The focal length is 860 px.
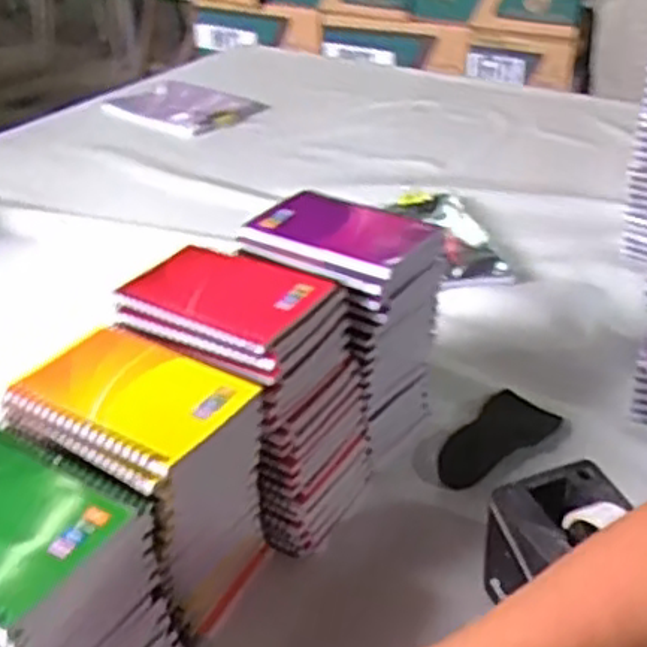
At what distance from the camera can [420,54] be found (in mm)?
2023

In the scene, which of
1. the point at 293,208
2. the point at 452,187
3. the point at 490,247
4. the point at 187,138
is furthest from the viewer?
the point at 187,138

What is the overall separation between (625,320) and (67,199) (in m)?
0.65

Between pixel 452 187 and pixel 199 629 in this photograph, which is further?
pixel 452 187

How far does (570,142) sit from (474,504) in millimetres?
707

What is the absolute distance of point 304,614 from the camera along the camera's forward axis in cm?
55.5

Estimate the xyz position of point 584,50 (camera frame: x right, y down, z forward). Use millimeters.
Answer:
(556, -581, 1784)

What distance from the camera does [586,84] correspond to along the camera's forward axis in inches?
74.82

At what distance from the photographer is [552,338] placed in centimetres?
79.3

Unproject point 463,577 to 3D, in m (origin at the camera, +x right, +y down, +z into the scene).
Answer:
(0.094, 0.170, 0.575)

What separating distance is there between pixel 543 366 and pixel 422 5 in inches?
50.79

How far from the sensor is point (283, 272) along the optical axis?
1.917 feet

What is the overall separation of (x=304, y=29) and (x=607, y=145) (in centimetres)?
102.7

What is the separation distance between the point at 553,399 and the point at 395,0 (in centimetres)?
137.0

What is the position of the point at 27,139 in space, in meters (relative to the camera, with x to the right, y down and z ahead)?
(-0.413, -0.257, 1.210)

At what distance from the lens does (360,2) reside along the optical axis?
1.90 metres

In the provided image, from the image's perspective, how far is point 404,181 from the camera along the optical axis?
1.07m

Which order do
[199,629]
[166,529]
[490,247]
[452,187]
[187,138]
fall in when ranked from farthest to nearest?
[187,138], [452,187], [490,247], [199,629], [166,529]

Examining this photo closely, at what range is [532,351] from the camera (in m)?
0.78

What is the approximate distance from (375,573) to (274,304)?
194mm

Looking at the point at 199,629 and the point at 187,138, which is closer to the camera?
the point at 199,629

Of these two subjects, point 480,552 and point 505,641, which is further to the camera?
point 480,552

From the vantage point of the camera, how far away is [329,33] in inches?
78.59
